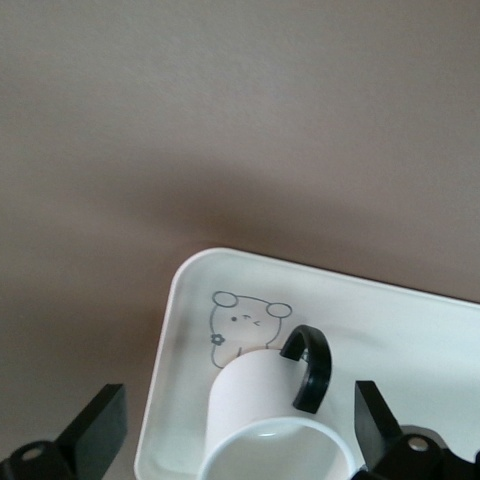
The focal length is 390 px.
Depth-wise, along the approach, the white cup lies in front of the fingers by 5.4 inches.
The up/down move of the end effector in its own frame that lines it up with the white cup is 4.2 inches down.
